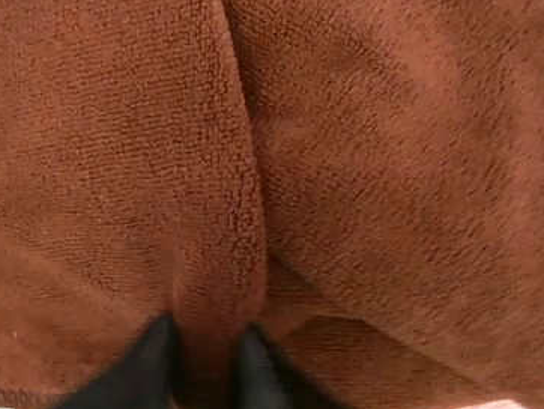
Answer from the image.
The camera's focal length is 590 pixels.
How far does the spot at pixel <356, 54> sit from the spot at pixel <83, 280> (cm)? Leave out the unit.
=> 8.1
is the camera less than 6 cm away from the spot at pixel <456, 305>
=> no
Give an estimate of the distance between the spot at pixel <508, 59> and the spot at pixel <233, 48>. I need it in cm. Leave out the unit.
=> 5.7
what depth is the spot at pixel <83, 280> at
I need it in cm. Leave out the unit.
=> 14.0
What distance separates the spot at pixel <356, 54> from the camera (cm)? Leave out the unit.
=> 12.7
How far is the spot at pixel <241, 271> away from the spot at pixel <163, 220> (cm)? Leave out the unit.
=> 2.1
distance from camera to the spot at pixel <508, 59> (cm)? Leave out the unit.
=> 13.1
